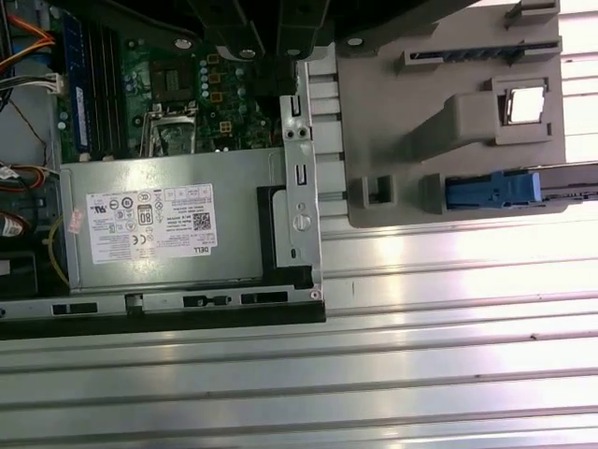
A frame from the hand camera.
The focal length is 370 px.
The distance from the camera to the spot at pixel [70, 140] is 36.1 cm.
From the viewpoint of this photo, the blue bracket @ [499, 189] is 24.1 cm away.
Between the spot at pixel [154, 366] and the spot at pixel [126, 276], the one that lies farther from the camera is the spot at pixel [154, 366].
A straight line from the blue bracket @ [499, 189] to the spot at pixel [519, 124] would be 15.9 cm long.
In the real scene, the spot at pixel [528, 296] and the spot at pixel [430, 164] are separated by 17.2 cm, point to point.
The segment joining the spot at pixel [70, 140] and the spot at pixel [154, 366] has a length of 24.5 cm.
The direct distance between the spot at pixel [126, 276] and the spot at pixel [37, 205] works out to 17.9 cm.
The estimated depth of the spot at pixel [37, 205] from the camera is 33.3 cm.
